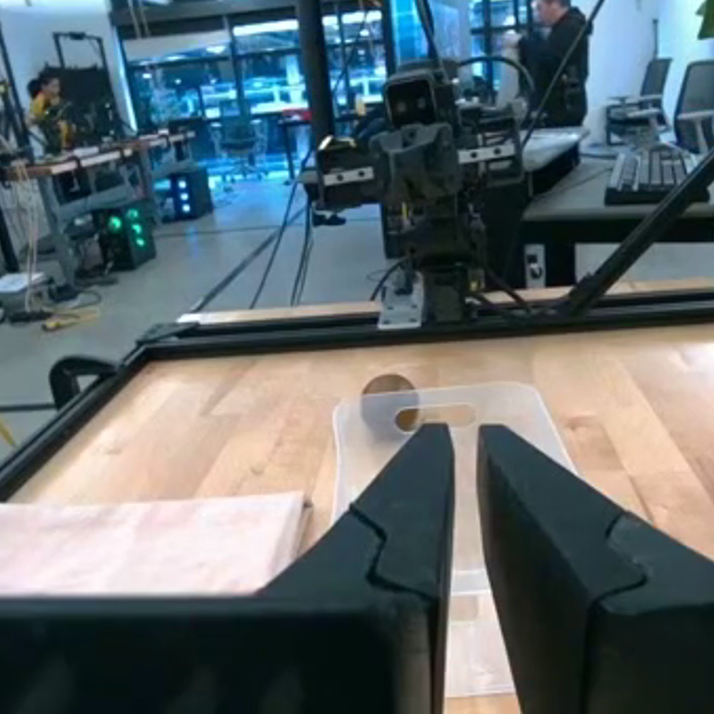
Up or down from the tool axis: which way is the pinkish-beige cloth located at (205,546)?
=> Down.
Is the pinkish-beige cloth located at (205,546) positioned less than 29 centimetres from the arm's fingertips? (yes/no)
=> No.
